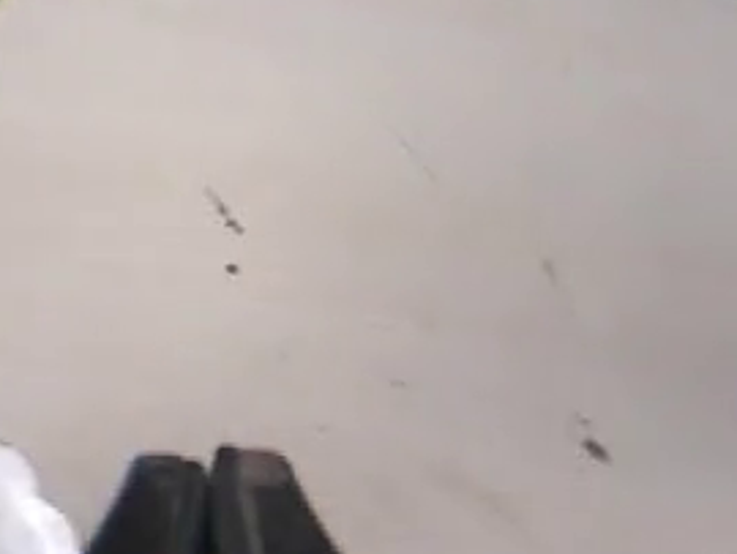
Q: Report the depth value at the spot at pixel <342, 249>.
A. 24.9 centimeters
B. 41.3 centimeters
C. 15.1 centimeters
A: B
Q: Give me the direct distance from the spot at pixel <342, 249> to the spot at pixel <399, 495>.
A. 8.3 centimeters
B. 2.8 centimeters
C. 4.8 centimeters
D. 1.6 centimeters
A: A
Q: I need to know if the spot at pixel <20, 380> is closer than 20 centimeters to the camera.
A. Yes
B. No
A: B
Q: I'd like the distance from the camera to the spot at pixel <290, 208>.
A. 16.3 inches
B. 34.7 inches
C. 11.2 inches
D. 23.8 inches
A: A
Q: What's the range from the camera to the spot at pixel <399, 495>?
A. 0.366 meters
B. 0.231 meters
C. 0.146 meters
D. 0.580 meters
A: A
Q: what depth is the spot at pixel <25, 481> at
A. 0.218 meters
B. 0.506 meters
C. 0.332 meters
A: A
